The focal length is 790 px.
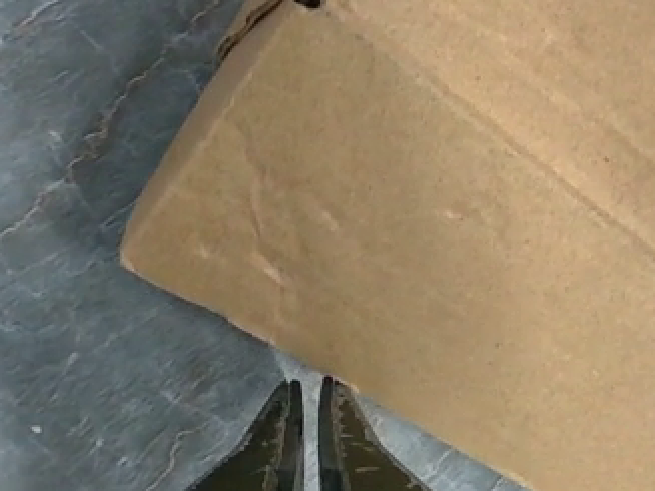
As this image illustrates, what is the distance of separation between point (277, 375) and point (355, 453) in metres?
0.061

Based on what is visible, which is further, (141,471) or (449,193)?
(141,471)

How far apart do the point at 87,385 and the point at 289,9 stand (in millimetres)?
82

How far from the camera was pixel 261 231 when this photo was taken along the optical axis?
121mm

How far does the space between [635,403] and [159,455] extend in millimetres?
93

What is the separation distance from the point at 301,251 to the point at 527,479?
0.066 metres

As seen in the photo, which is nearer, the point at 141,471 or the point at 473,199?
the point at 473,199

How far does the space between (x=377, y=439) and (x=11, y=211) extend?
81mm

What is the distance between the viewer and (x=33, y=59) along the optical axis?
5.72 inches

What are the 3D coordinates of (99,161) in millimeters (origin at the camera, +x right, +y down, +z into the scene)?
(-43, -16, 150)

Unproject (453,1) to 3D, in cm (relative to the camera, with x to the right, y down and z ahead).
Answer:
(1.8, -3.5, 11.6)

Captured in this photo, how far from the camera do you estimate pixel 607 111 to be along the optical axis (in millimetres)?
127

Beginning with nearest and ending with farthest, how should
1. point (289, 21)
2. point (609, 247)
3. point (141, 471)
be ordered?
point (289, 21), point (609, 247), point (141, 471)

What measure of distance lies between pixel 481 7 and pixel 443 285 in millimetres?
43

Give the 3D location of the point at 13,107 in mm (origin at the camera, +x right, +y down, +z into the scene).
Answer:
(-57, -25, 144)

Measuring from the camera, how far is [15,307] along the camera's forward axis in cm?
14.5

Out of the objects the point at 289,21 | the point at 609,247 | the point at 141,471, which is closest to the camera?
the point at 289,21

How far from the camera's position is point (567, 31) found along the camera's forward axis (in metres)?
0.123

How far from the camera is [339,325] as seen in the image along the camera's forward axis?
13.0cm

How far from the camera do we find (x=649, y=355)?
0.140m

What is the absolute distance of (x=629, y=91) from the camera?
0.420ft

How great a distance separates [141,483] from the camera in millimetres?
154
